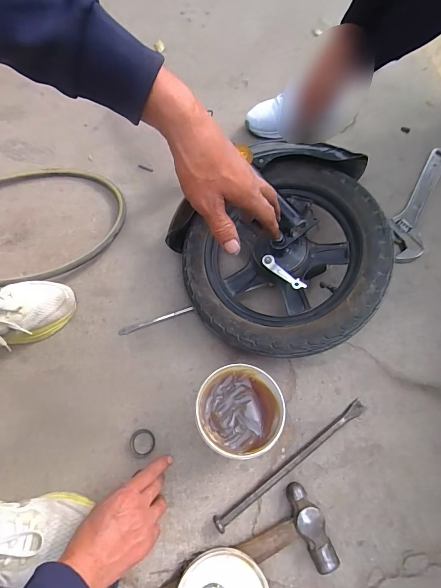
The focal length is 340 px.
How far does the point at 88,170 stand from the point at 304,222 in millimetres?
516

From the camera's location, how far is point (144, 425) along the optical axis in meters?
0.56

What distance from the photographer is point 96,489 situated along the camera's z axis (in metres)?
0.51

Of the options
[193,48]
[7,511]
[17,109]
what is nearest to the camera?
[7,511]

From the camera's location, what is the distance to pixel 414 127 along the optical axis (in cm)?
87.7

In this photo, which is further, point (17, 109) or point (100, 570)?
point (17, 109)

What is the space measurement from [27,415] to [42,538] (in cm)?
19.2

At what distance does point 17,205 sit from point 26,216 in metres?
0.04

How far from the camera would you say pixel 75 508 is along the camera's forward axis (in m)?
0.47

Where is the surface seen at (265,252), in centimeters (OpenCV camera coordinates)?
(7.7, -7.1, 57.5)

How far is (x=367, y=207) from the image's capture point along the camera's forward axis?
0.56 meters

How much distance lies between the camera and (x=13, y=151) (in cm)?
77.5

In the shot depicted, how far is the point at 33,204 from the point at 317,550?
0.81 m

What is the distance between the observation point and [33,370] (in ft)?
1.91

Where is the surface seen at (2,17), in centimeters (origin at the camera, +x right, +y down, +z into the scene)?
(-14.7, -18.6, 22.7)

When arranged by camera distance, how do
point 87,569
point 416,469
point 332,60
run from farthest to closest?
point 332,60
point 416,469
point 87,569

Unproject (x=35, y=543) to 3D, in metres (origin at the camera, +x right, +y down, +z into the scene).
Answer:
(-0.231, 0.311, 0.421)

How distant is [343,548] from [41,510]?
426 millimetres

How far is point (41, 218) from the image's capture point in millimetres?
711

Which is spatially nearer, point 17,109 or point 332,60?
point 332,60

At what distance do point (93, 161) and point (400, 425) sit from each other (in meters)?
0.83

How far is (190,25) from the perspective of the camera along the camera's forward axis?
1.07m

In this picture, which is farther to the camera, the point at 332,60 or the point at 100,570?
the point at 332,60
